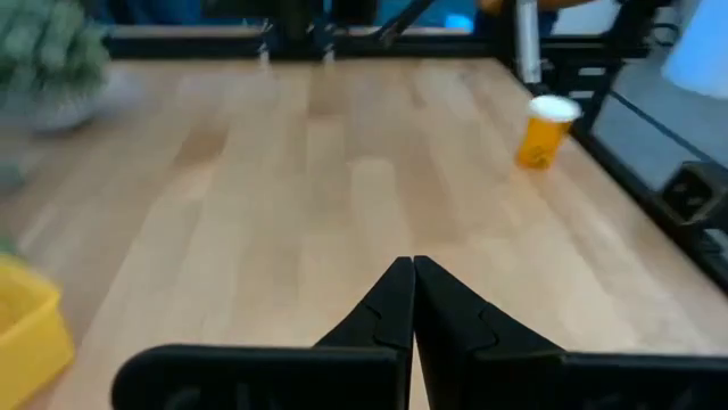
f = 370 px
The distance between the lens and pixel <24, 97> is 14 in.
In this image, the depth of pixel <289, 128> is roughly 18 in.
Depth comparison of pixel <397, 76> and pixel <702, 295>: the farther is pixel <397, 76>.
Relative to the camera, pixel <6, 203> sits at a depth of 13 in.
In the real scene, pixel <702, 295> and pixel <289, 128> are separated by 17 in, point to point.
